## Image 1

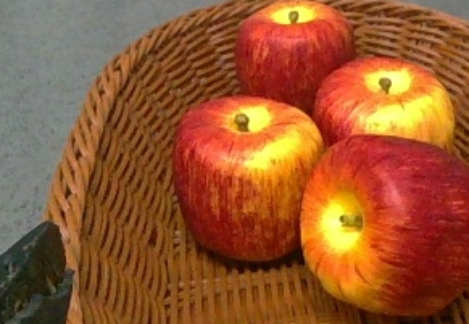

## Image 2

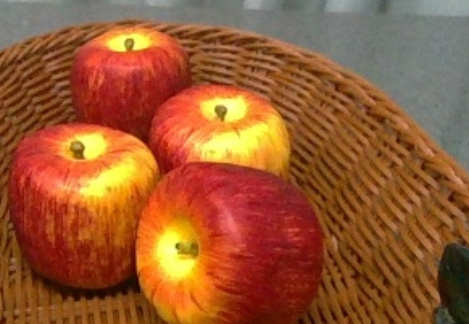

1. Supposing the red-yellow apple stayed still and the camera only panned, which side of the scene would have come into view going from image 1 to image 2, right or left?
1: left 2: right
2
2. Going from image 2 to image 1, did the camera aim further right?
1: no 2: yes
1
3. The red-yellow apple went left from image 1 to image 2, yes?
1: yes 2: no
1
